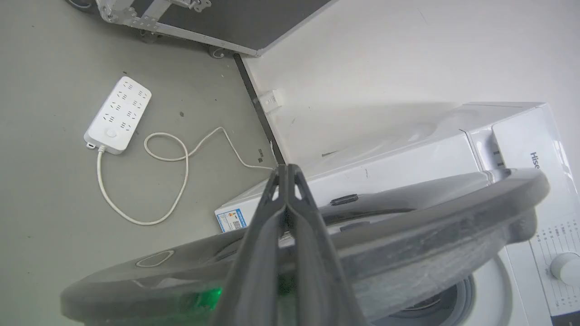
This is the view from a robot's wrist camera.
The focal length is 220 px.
Tell which is farther away: the white power strip at pixel (118, 114) or point (255, 121). Answer in a sentence.
Measured from the camera, the farther of the white power strip at pixel (118, 114) and point (255, 121) is point (255, 121).
Tell me how far into the scene point (369, 44) sits, measured from the camera. Tell me briefly.
The z-distance from the camera to point (369, 44) is 95.9 cm.
Estimate how far point (123, 200) lies from the white power strip at pixel (118, 114) in the physical scene. Answer in a sentence.
Going straight from the white power strip at pixel (118, 114) to point (123, 200) covers 24.2 cm.
Report the depth value at point (49, 165). Tell me briefly.
Point (49, 165) sits 47.0 cm from the camera.
how far point (341, 56) from point (369, 44)
Tell me briefly.
The distance from point (341, 56) to point (369, 44) is 12.6 cm.
Is point (218, 129) nearer than 130 cm to the camera or not?
yes
Please tell me whether point (123, 200) or point (341, 56) is farther from the camera. Answer in a sentence.
Out of point (123, 200) and point (341, 56), the one further from the camera is point (341, 56).
How far is point (218, 129) located from point (162, 175)? Tell me briefly.
Going straight from point (218, 129) to point (162, 175) covers 32.9 cm.
